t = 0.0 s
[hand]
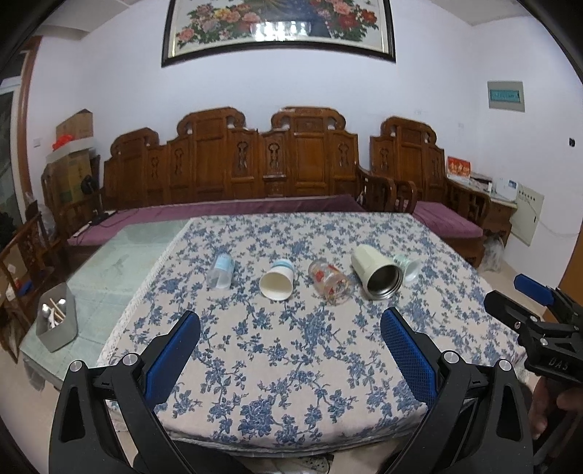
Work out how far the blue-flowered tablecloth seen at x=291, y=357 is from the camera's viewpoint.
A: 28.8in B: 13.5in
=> B: 13.5in
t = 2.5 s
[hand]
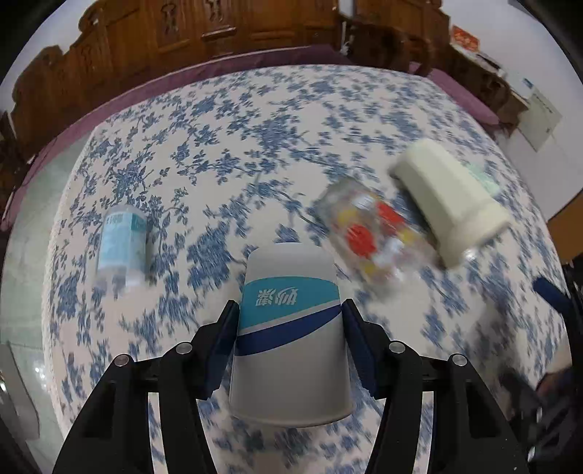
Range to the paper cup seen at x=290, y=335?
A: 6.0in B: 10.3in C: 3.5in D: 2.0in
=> C: 3.5in
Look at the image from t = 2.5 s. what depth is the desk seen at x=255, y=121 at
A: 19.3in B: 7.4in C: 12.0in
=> C: 12.0in
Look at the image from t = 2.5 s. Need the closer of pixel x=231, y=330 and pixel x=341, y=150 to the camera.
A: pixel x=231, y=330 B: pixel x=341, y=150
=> A: pixel x=231, y=330
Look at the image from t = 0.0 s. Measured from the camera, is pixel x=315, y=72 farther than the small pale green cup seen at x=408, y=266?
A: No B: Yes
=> B: Yes
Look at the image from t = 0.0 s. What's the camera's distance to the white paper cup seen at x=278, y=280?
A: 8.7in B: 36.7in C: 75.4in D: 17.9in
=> D: 17.9in
